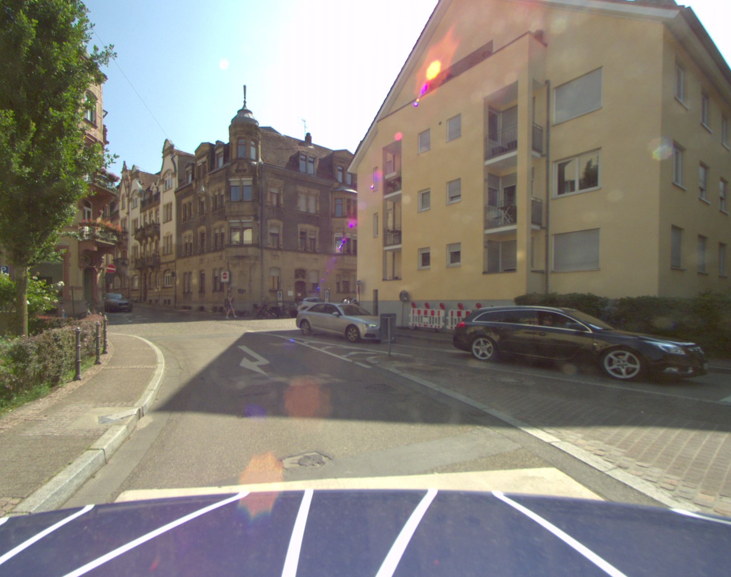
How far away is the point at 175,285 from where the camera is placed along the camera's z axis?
34.3 meters

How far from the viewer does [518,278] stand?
14708 mm

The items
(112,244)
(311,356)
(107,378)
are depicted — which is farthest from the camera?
(112,244)

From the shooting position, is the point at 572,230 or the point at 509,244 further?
the point at 509,244

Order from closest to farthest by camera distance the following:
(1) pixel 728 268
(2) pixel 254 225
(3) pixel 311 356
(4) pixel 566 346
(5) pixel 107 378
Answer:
(5) pixel 107 378 → (4) pixel 566 346 → (3) pixel 311 356 → (1) pixel 728 268 → (2) pixel 254 225

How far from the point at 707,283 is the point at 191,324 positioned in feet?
77.5

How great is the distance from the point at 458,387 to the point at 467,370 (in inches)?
90.2

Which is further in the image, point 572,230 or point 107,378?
point 572,230

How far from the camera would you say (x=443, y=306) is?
664 inches

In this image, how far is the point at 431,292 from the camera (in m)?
17.6

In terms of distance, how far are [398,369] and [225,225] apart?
24.8 metres

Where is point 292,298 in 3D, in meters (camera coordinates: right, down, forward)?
(-6.44, 0.87, 30.40)

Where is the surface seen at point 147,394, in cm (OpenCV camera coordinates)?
(-367, 177, 553)

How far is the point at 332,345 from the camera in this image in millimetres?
12878

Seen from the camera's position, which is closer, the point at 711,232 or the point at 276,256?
the point at 711,232

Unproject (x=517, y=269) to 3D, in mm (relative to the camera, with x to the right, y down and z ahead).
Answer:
(5412, -683, 14602)

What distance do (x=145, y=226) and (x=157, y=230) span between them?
4.75 meters

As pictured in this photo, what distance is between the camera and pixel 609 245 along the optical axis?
13.9m

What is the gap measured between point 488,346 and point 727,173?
17194mm

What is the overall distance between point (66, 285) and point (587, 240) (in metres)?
25.9

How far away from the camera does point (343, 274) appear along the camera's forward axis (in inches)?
1370

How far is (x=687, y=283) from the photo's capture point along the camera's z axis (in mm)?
15013

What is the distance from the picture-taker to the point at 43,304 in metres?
8.57
